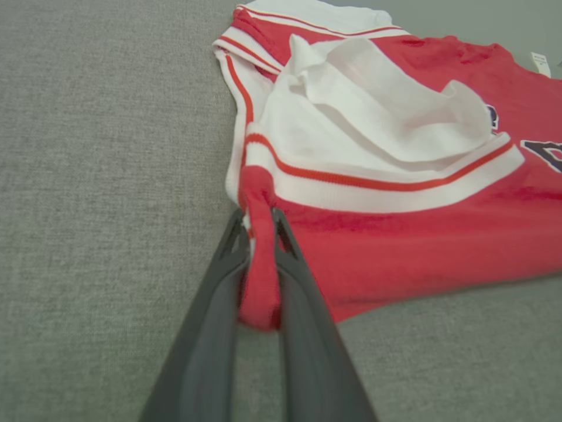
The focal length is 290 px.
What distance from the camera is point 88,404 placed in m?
0.08

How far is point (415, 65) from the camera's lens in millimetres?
237

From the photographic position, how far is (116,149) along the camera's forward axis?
121 millimetres

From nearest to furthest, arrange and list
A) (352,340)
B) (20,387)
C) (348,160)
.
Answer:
(20,387)
(352,340)
(348,160)

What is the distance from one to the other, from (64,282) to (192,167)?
67 millimetres

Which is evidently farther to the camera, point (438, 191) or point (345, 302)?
point (438, 191)

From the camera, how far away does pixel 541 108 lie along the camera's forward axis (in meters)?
0.26

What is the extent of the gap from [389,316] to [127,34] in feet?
0.70

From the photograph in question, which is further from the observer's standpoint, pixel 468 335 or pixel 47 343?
pixel 468 335

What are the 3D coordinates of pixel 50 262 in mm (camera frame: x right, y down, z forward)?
(-81, 19, 92)

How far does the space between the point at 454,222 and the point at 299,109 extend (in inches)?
3.61

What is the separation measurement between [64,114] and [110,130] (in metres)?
0.02

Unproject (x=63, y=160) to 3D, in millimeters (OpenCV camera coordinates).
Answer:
(-93, -22, 111)

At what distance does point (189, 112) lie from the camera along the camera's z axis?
144 millimetres

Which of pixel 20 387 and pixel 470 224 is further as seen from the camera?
pixel 470 224

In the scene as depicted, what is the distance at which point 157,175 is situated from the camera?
0.12m

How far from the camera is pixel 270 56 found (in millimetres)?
182

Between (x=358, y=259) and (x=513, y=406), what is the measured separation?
0.09 m

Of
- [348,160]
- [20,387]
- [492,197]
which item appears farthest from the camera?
[492,197]

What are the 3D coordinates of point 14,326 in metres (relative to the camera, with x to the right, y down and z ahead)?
(-0.085, 0.037, 0.081)

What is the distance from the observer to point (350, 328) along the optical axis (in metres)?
0.12

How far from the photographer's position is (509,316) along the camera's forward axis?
13.8 cm

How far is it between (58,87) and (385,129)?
0.548 ft
